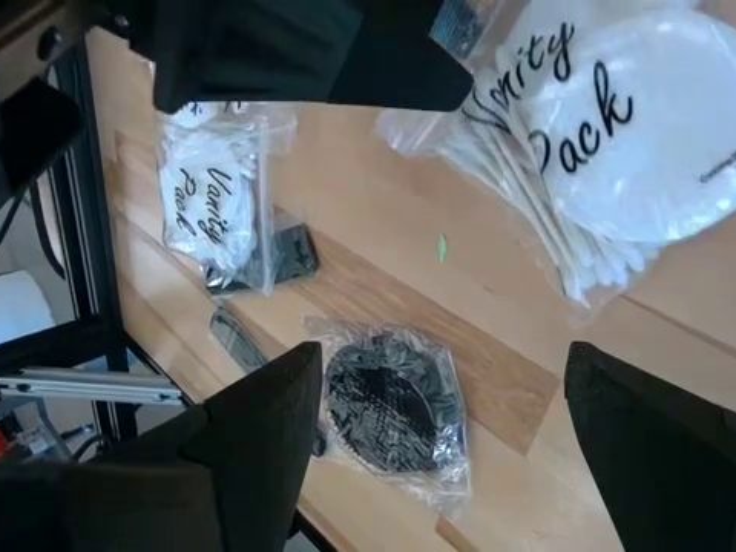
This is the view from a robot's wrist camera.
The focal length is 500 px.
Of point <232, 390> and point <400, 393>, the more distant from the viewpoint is point <400, 393>.
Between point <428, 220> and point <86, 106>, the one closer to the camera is point <428, 220>.
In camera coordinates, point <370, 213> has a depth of 9.1 inches.
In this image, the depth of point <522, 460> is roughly 8.4 inches.
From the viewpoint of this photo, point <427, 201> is 8.1 inches away.
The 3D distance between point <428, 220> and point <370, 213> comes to 1.3 inches.
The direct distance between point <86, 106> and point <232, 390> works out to 15.8 inches.
